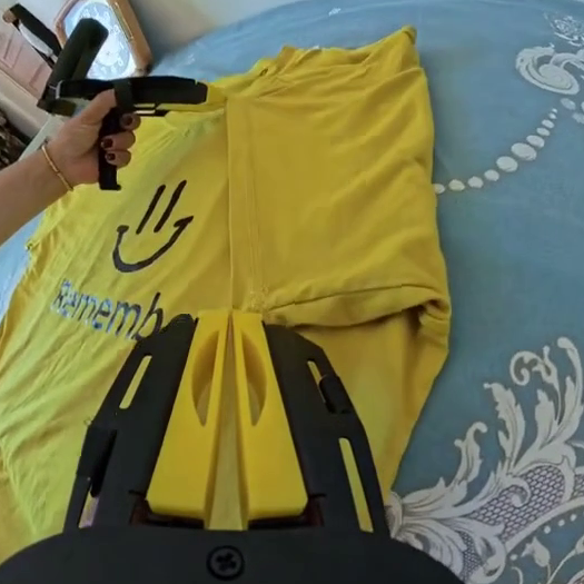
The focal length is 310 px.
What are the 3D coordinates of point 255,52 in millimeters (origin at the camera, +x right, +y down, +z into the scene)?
(-43, -421, 462)

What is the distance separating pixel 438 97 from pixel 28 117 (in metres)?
2.399

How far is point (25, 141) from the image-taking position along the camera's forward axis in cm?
154.5

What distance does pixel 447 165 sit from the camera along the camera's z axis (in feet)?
0.744

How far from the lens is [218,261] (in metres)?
0.267

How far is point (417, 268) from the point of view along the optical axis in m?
0.179

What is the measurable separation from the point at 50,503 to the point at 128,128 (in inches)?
16.18

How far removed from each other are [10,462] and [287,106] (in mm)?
575

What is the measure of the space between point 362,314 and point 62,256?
0.500 m

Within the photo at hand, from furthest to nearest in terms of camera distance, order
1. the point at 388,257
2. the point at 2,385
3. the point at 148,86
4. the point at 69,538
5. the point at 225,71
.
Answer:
the point at 225,71 → the point at 2,385 → the point at 148,86 → the point at 388,257 → the point at 69,538

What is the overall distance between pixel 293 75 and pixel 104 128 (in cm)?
24.3

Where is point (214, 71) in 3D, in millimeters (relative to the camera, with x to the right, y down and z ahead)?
(-124, -415, 495)

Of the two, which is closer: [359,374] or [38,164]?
[359,374]

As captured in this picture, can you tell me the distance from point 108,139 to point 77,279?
0.215 metres

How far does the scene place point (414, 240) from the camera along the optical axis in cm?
18.7

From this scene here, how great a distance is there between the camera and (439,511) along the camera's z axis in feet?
0.432

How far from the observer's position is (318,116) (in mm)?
299

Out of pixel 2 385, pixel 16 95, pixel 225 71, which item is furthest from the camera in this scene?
pixel 16 95

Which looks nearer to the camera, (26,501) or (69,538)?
(69,538)

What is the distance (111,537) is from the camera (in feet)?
0.123

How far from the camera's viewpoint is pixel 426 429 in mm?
156

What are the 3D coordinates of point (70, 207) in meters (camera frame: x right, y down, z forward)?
(-0.427, -0.180, 0.504)
